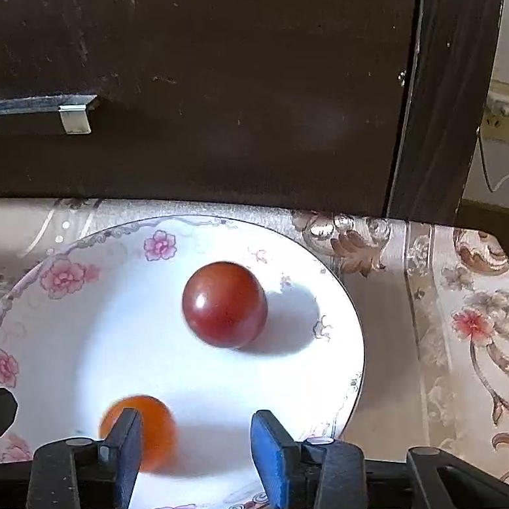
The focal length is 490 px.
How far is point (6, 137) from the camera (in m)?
0.31
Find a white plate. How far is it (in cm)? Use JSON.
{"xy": [92, 330], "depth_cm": 26.2}
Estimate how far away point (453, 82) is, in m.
0.22
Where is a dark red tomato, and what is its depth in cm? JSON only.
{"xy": [223, 298], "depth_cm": 22.4}
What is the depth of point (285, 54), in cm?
23.9
